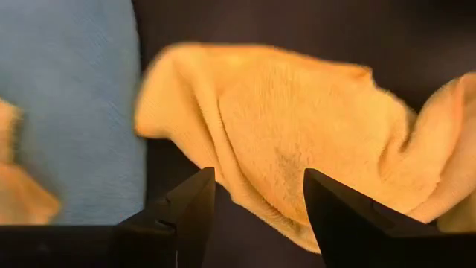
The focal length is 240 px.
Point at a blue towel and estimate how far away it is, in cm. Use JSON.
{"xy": [70, 54], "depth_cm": 10.6}
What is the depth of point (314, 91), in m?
0.14
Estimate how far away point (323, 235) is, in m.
0.09
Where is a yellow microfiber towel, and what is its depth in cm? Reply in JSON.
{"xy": [268, 112], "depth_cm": 13.2}
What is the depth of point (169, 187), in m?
0.15
